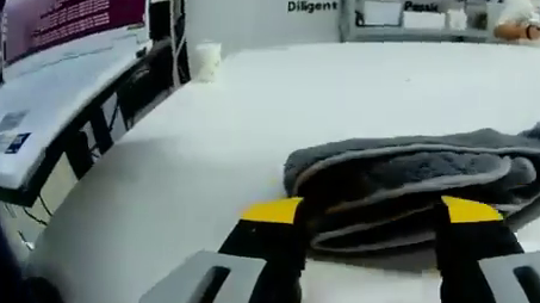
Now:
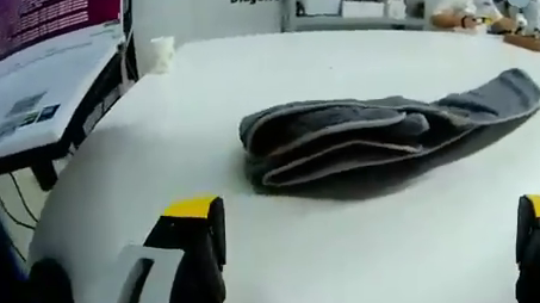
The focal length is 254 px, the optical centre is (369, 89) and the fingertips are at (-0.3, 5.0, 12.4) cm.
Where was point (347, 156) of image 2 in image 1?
[434, 221]
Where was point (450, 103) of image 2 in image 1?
out of view
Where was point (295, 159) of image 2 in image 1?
[362, 221]
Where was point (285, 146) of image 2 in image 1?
[350, 202]
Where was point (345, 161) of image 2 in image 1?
[430, 228]
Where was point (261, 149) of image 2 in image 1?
[316, 202]
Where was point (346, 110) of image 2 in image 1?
[436, 158]
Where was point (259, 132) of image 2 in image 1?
[315, 179]
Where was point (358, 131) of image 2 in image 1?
[456, 190]
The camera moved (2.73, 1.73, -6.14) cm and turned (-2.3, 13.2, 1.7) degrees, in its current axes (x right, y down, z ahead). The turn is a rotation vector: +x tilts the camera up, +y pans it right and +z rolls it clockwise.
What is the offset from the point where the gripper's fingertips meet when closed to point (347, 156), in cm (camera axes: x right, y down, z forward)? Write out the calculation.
In image 1: (434, 221)
Lens distortion: too large to triangulate
Estimated depth ~ 20.4 cm
Right of the camera ~ -1.8 cm
Down from the camera ~ 5.6 cm
Offset = (right, down, depth) - fingertips = (-1.8, 5.6, 20.4) - (-0.3, 5.0, 12.4) = (-1.5, 0.6, 8.0) cm
Between the fingers? no
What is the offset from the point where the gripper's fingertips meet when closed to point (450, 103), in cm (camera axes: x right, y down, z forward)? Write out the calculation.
In image 1: out of view, so can't triangulate
Estimated depth ~ 35.0 cm
Right of the camera ~ 11.5 cm
Down from the camera ~ 2.0 cm
Offset = (right, down, depth) - fingertips = (11.5, 2.0, 35.0) - (-0.3, 5.0, 12.4) = (11.8, -3.0, 22.6) cm
Between the fingers? no
